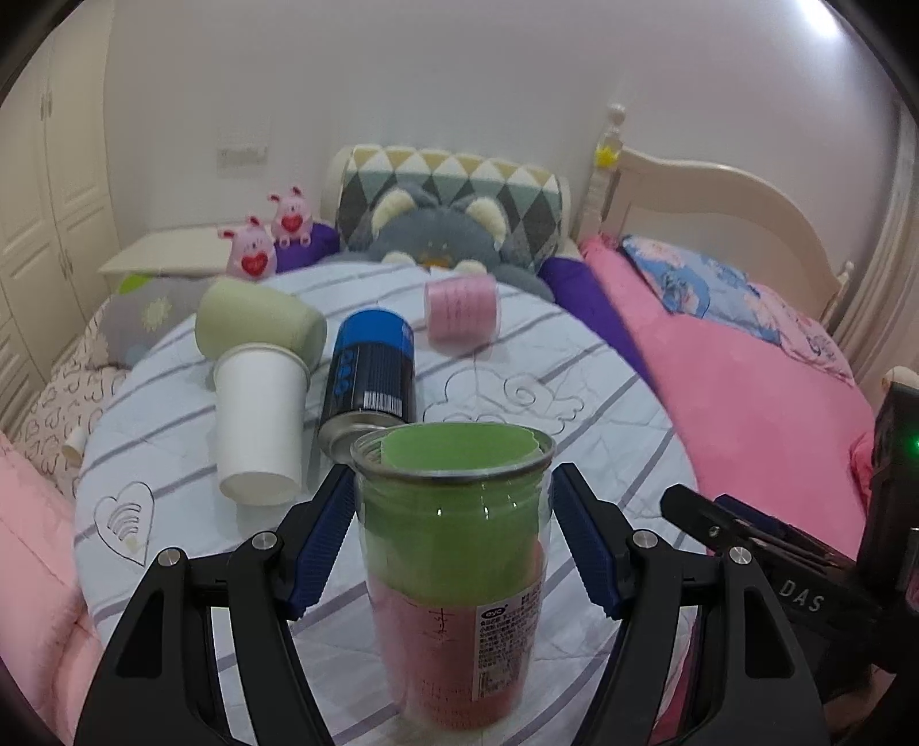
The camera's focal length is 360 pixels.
nearer the camera? the pale green cup @ <259, 326> or the pink cup @ <463, 306>
Reply in plain English. -> In the comparison between the pale green cup @ <259, 326> and the pink cup @ <463, 306>, the closer to the camera is the pale green cup.
Tell which is farther away: the striped quilt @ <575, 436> or the white paper cup @ <259, 425>. Reply in plain English. -> Depth comparison of the striped quilt and the white paper cup @ <259, 425>: the farther is the striped quilt.
How wide does the hand have to open to take the pink cup @ <463, 306>, in mm? No need to be exact. Reply in plain English. -> The real width of the pink cup @ <463, 306> is roughly 69 millimetres.
